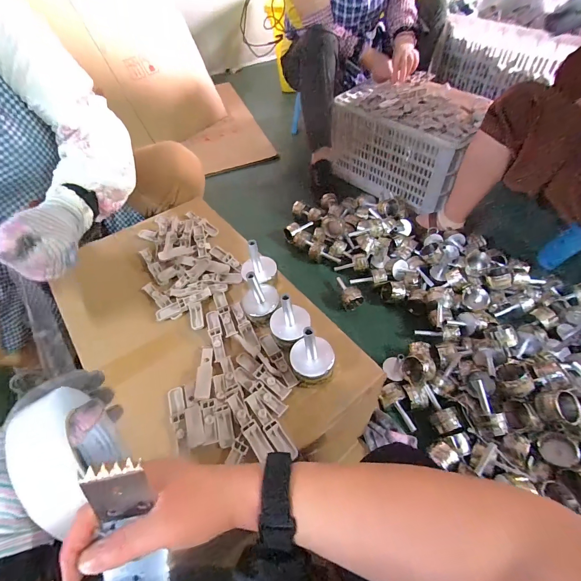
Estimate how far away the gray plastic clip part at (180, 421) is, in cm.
44.5
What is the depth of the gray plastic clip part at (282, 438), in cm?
41.6
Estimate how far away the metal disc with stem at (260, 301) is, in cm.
50.9
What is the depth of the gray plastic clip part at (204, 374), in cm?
47.9
